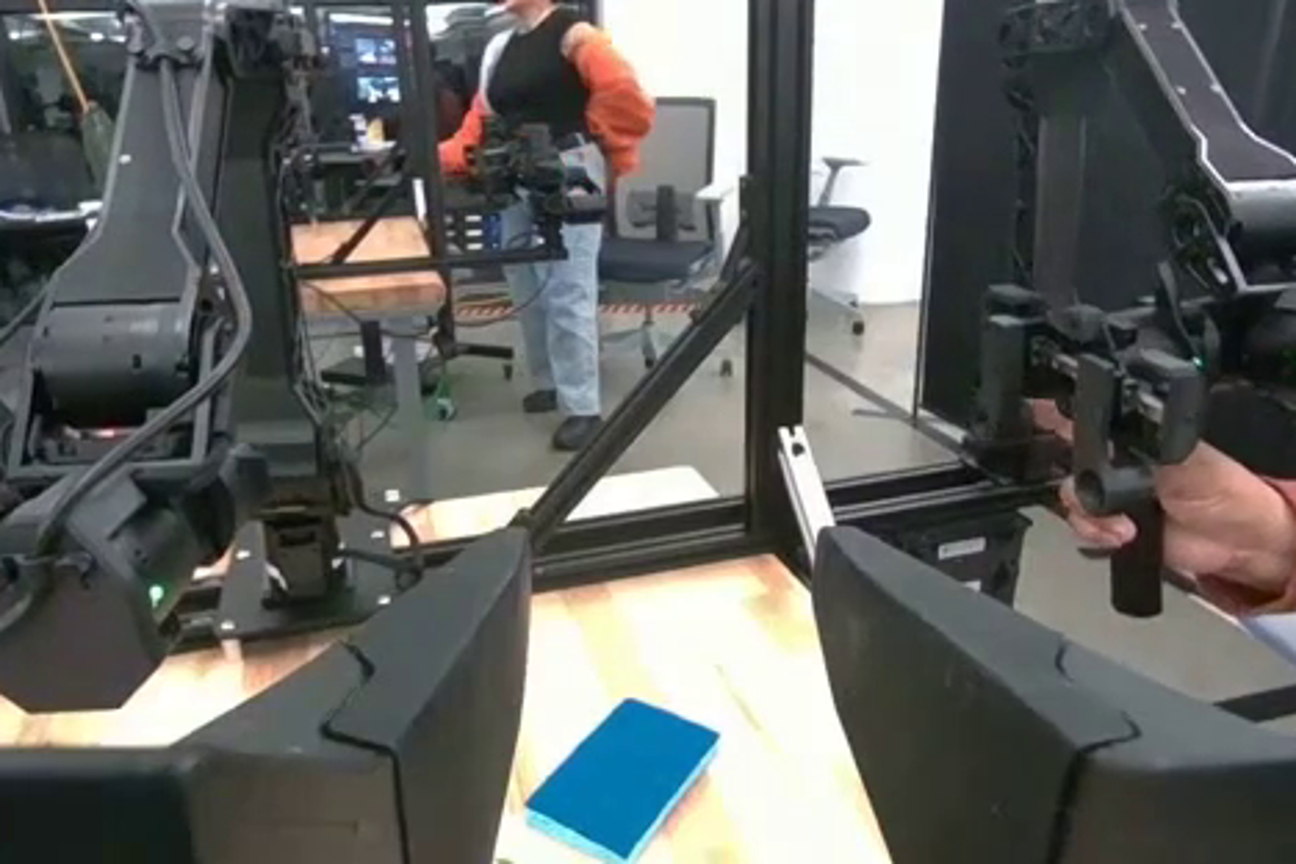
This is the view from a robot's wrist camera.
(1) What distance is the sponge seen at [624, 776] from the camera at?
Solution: The depth is 47.5 centimetres.
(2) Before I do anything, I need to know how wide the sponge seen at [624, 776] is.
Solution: Something like 6.5 centimetres.
